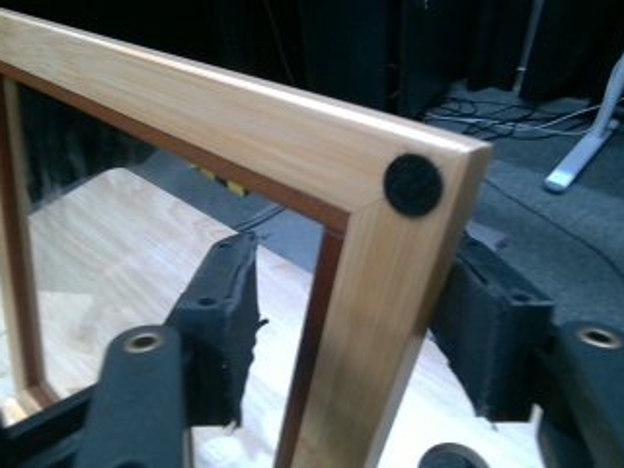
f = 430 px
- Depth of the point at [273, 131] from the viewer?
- Around 7.5cm.
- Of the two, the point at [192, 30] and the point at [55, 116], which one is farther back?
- The point at [192, 30] is further away.
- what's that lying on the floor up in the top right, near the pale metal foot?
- some loose cables
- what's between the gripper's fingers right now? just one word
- frame
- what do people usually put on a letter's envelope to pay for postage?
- a postage stamp
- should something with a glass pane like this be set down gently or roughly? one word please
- gently
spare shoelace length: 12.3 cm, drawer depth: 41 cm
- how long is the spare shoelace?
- the spare shoelace is 12.3 cm long.
